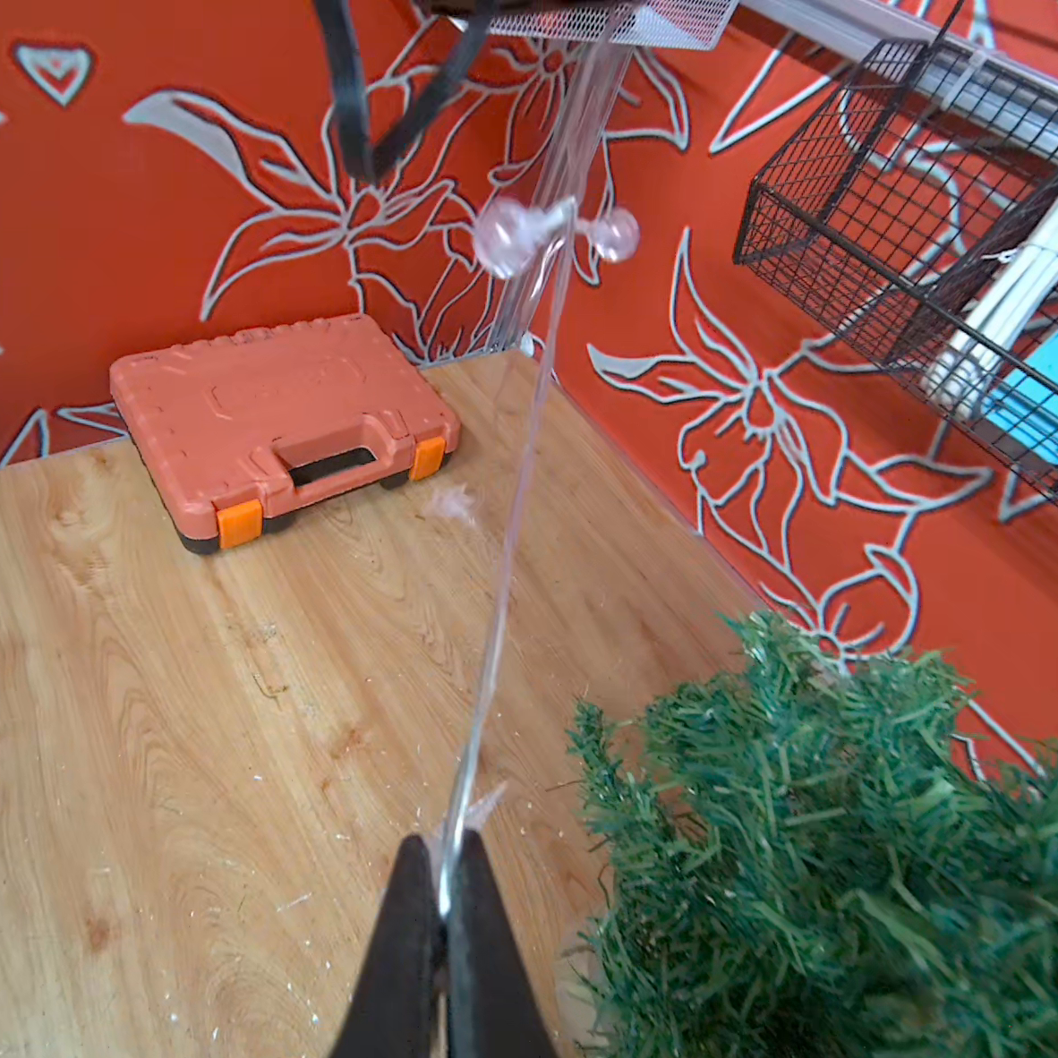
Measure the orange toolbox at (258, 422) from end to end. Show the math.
Real size ≈ 26.4 cm
Edge pixels: (145, 464), (411, 367)
Apparent size = sqrt((411 - 145)^2 + (464 - 367)^2) = 283 px
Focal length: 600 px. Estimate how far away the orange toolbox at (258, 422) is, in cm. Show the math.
Distance from the camera = focal length * real size / apparent size = 600 * 26.4 / 283 = 56.0 cm
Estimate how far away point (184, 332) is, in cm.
56.3
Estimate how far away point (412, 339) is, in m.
0.746
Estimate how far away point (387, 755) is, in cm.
43.0
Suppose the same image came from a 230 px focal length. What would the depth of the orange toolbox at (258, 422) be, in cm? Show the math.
Distance from the camera = focal length * real size / apparent size = 230 * 26.4 / 283 = 21.5 cm
